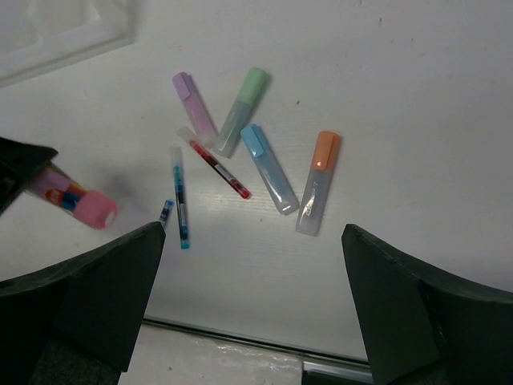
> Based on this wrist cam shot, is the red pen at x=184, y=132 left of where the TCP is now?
yes
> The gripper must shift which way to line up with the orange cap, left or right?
The orange cap? right.
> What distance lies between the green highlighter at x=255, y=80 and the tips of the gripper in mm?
I estimate 285 mm.
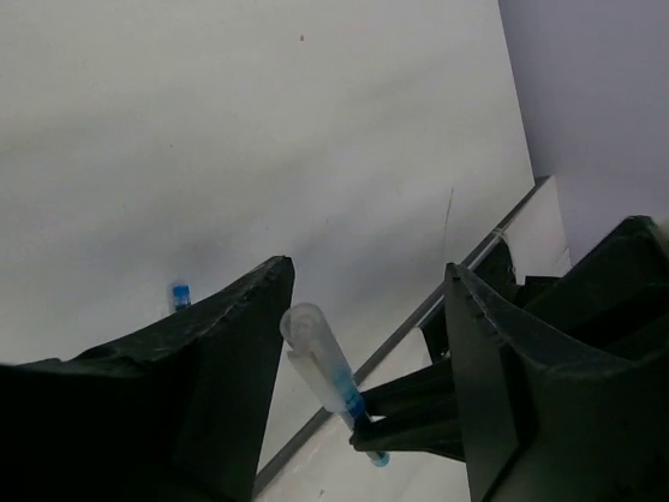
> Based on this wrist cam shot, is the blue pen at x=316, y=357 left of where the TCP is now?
yes
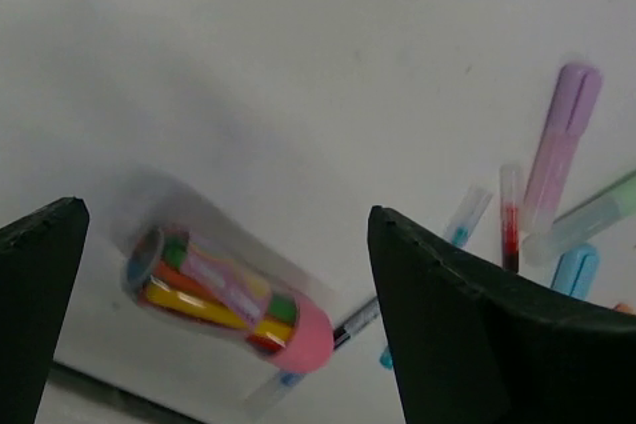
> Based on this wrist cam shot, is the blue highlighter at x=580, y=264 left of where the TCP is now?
no
